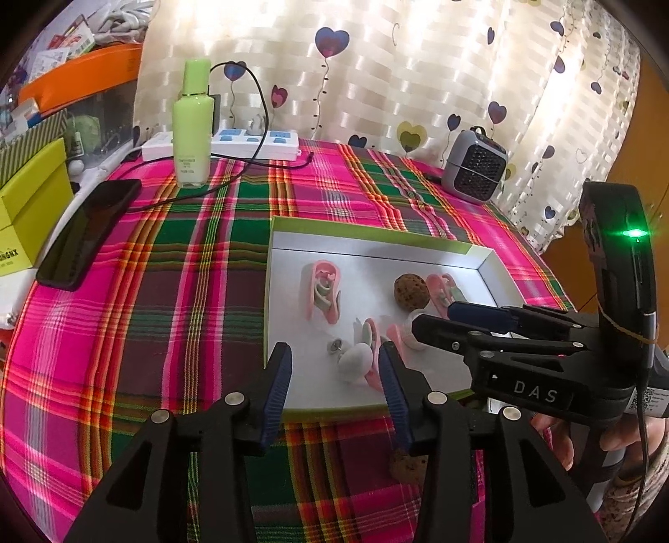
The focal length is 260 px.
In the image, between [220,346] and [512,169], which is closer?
[220,346]

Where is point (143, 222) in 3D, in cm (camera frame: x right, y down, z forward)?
(-19.3, -6.3, 20.3)

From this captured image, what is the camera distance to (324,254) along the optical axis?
0.748 feet

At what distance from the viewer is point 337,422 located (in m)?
0.138

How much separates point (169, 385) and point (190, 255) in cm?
11.2

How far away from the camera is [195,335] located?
0.494 feet

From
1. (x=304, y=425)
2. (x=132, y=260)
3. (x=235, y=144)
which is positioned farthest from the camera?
(x=235, y=144)

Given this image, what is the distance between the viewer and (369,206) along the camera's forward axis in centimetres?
30.0

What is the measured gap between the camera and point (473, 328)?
129 mm

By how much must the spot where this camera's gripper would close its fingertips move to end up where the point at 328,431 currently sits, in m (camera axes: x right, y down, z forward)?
(-0.003, 0.052, 0.003)

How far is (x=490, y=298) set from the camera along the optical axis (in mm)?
248

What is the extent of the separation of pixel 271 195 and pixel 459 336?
240 millimetres

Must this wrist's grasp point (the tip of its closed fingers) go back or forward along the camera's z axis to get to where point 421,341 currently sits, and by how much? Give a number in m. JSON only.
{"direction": "forward", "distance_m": 0.027}

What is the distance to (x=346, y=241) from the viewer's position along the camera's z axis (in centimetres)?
22.2

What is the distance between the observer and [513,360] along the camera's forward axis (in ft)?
0.290

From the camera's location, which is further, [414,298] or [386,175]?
[386,175]

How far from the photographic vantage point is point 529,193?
700 millimetres

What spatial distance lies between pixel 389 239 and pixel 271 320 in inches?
4.95

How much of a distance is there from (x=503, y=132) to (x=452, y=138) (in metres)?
0.167

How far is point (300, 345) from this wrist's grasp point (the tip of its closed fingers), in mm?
42

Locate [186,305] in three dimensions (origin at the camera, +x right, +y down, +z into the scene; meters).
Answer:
(-0.107, 0.016, 0.164)

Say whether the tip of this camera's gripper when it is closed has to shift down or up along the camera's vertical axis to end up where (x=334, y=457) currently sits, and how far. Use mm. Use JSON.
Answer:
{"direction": "down", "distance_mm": 65}

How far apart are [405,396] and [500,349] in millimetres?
65

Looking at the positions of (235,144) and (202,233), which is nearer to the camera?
(202,233)

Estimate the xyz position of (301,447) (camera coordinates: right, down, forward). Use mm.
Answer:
(-18, 92, 124)

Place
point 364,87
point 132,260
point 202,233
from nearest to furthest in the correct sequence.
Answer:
point 132,260, point 202,233, point 364,87

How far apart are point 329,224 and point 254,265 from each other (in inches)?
2.77
